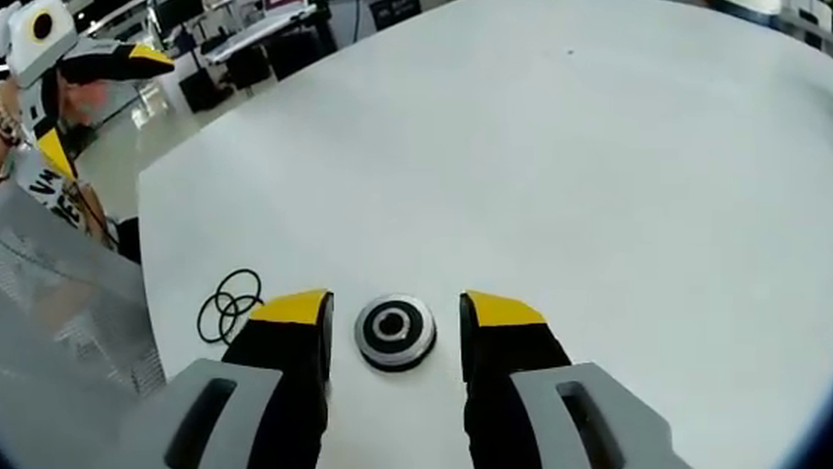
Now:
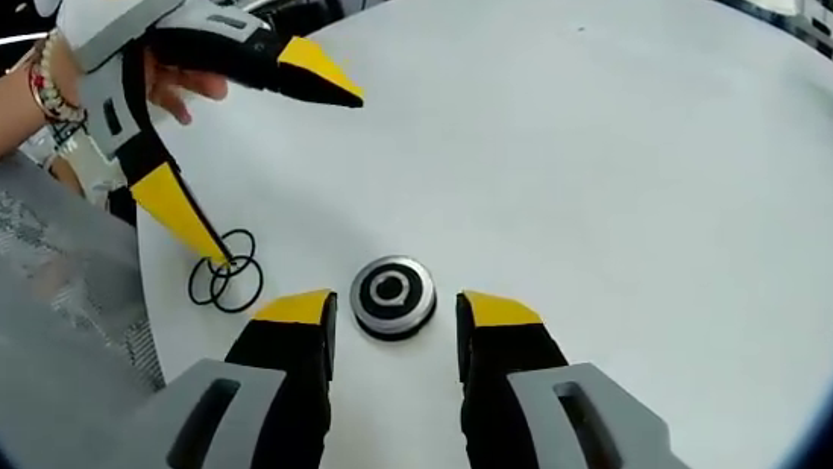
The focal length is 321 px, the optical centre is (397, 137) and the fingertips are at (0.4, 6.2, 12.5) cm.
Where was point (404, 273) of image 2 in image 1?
[404, 310]
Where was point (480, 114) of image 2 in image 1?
[473, 145]
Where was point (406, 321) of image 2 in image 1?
[409, 353]
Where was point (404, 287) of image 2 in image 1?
[405, 323]
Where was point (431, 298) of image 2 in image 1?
[431, 330]
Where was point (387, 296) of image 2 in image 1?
[389, 332]
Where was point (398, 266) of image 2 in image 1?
[398, 303]
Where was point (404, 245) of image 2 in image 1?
[402, 282]
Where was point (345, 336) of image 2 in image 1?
[350, 367]
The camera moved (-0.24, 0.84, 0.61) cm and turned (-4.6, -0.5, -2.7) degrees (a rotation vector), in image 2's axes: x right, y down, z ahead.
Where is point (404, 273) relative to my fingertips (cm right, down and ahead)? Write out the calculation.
Match in image 1: (404, 310)
Lens distortion: too large to triangulate
Estimated depth ≈ 14.7 cm
Right of the camera ≈ 0.3 cm
Down from the camera ≈ 6.7 cm
From the fingertips = (right, down, depth) - fingertips = (0.3, 6.7, 14.7) - (0.4, 6.2, 12.5) = (-0.1, 0.5, 2.2) cm
If I closed now, would that point be between the fingertips? no
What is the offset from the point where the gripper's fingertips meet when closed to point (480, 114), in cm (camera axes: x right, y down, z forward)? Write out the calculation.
Match in image 1: (473, 145)
Lens distortion: small
Without the rotation = (473, 145) rotated by (4.6, 0.5, 2.7) degrees = (476, 123)
Disparity in y = 123 - 114 = 9 px, too small to triangulate
Estimated depth ≈ 27.6 cm
Right of the camera ≈ 7.3 cm
Down from the camera ≈ -2.0 cm
From the fingertips = (right, down, depth) - fingertips = (7.3, -2.0, 27.6) - (0.4, 6.2, 12.5) = (6.9, -8.2, 15.1) cm
If I closed now, would that point be between the fingertips? no
